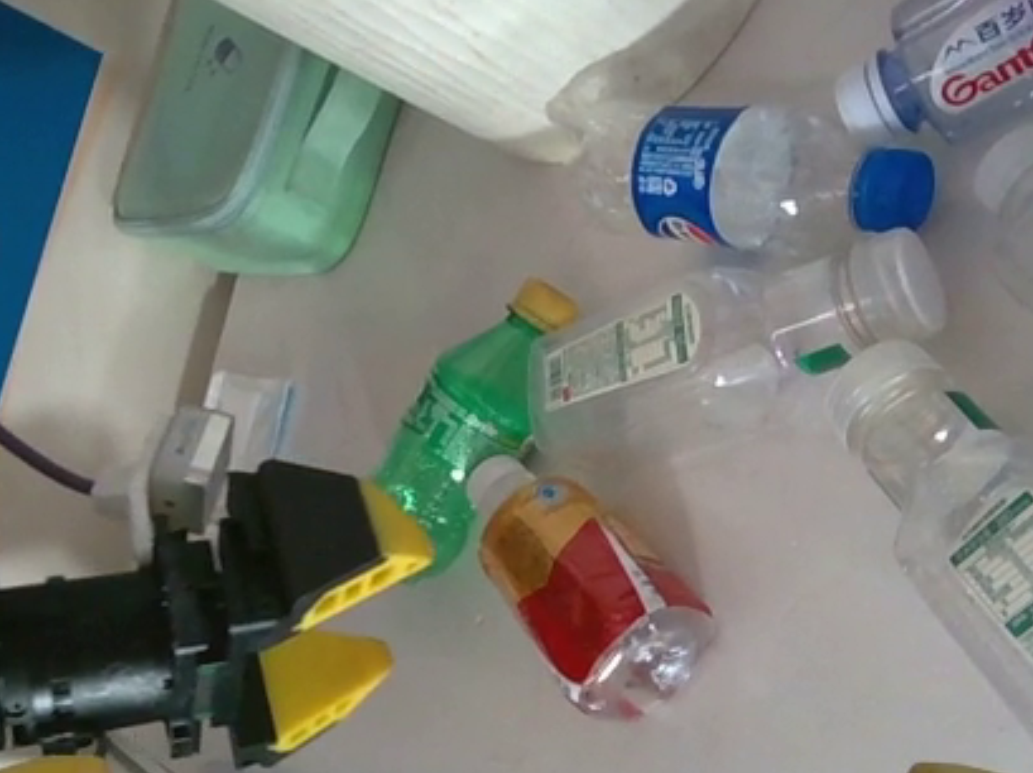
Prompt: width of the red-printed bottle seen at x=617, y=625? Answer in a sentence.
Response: For the red-printed bottle seen at x=617, y=625, the width is 5.5cm.

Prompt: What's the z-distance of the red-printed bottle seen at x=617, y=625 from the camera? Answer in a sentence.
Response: The depth of the red-printed bottle seen at x=617, y=625 is 36.5cm.

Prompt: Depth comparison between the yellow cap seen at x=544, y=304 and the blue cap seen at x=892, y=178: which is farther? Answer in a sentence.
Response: Between the yellow cap seen at x=544, y=304 and the blue cap seen at x=892, y=178, the greater distance from the camera belongs to the yellow cap.

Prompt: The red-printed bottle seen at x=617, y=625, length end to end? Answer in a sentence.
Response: The object referred to as the red-printed bottle seen at x=617, y=625 is roughly 13.3cm long.

